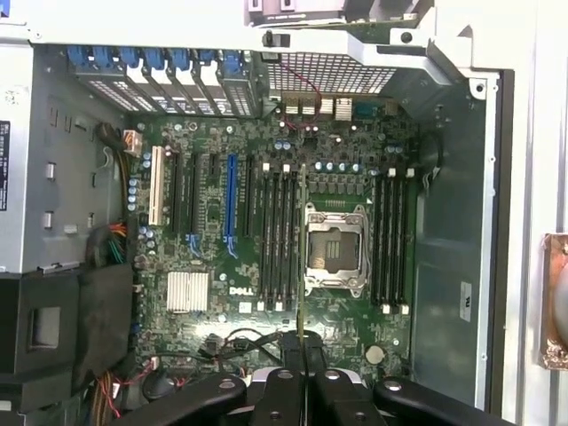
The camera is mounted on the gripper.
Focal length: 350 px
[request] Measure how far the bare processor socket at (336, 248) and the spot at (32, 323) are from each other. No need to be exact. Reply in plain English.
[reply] Best guess: 28 cm.
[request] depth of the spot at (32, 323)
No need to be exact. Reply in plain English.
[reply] Its depth is about 25 cm.
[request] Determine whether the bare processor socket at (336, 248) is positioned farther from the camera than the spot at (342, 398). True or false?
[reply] true
